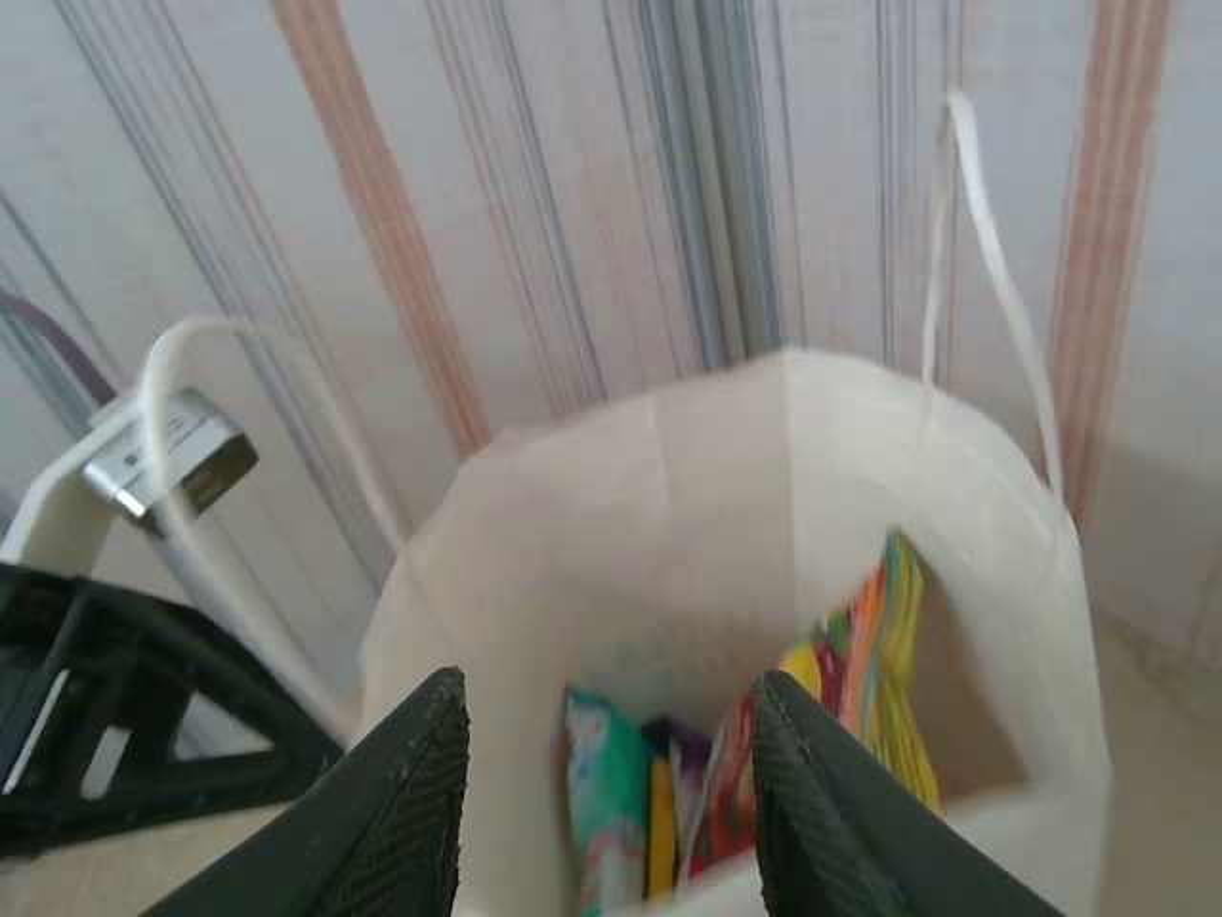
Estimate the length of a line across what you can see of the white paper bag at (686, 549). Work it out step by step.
Physical size: about 20.1 cm
Edges: (387, 591), (1060, 498)
Size in pixels = sqrt((1060 - 387)^2 + (591 - 498)^2) = 679 px
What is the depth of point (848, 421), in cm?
28.6
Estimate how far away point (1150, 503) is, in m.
0.409
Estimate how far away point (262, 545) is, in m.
0.563
